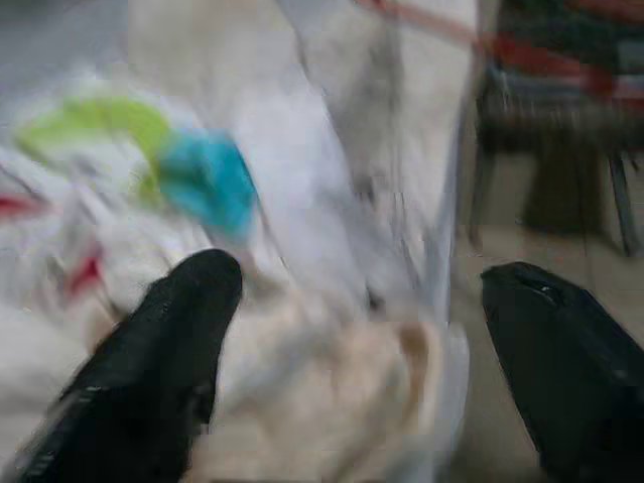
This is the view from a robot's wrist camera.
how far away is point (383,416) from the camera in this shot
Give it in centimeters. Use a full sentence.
The distance from the camera to point (383,416) is 17.0 cm.

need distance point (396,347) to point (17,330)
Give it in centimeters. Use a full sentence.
From point (396,347) to point (17,330) it is 17.6 cm.

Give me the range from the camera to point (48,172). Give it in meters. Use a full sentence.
The range from the camera to point (48,172) is 0.348 m.

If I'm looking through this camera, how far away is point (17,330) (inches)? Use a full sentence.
Looking through the camera, point (17,330) is about 7.6 in away.

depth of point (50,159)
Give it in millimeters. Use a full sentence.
The distance between the lens and point (50,159) is 356 mm.

